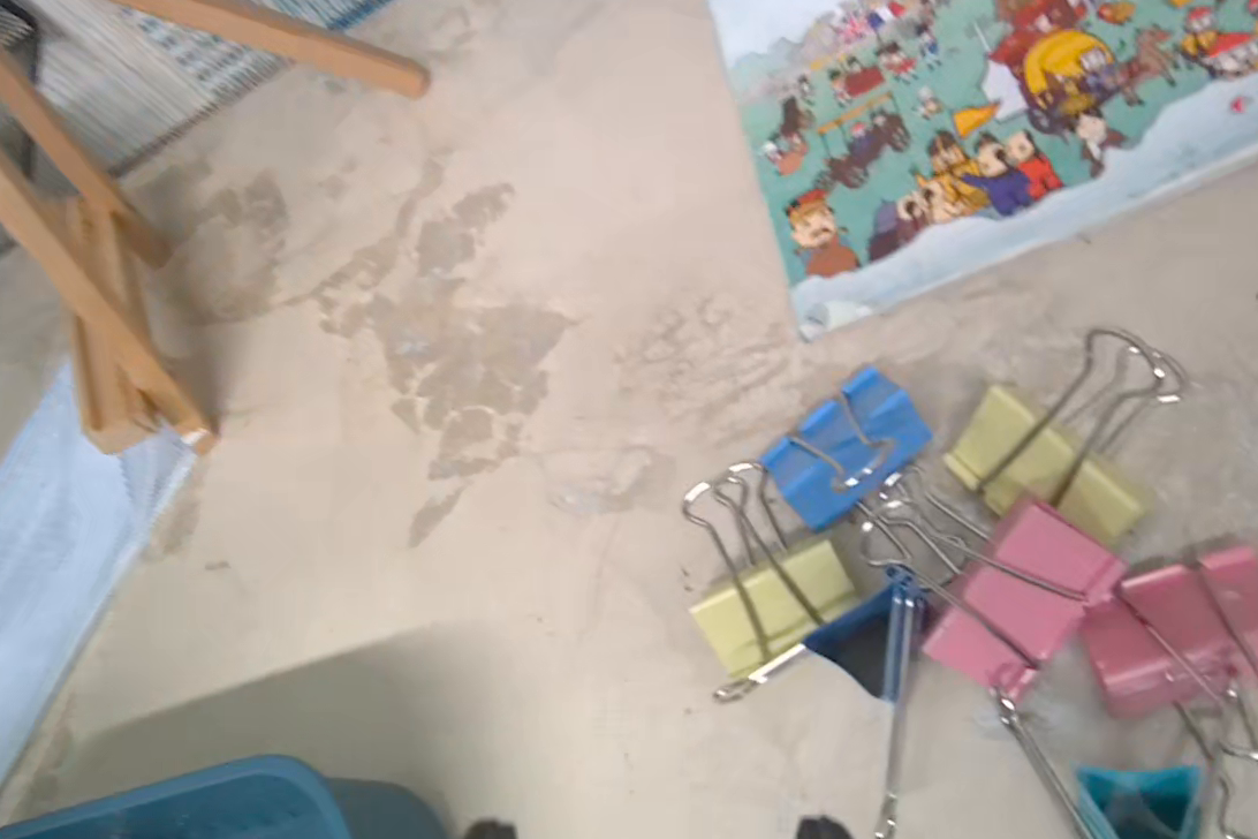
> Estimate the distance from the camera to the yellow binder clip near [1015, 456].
I'd say 24.0 centimetres.
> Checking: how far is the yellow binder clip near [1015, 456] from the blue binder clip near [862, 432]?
They're about 4.6 centimetres apart.
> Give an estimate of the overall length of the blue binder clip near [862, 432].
I'd put the blue binder clip near [862, 432] at 5.1 centimetres.
